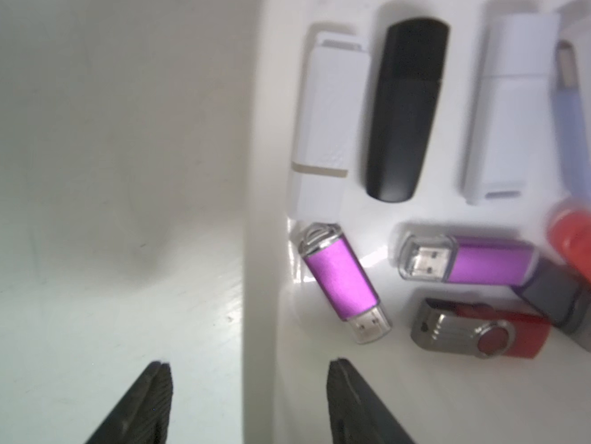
0.03 m of clearance, enough for the cropped usb flash drive @ column 415, row 42?
Answer:
Yes
How far away does the red usb flash drive @ column 585, row 239 sit from the point where this was shot? Answer in a sentence.
Answer:
The red usb flash drive @ column 585, row 239 is at a depth of 0.108 m.
What distance is the cropped usb flash drive @ column 415, row 42 from the camera at? Answer in a sentence.
Answer:
From the viewpoint of this photo, the cropped usb flash drive @ column 415, row 42 is 0.089 m away.
Kindly provide the distance between the cropped usb flash drive @ column 415, row 42 and the red usb flash drive @ column 585, row 239. Answer in a sentence.
Answer:
The Euclidean distance from the cropped usb flash drive @ column 415, row 42 to the red usb flash drive @ column 585, row 239 measures 0.094 m.
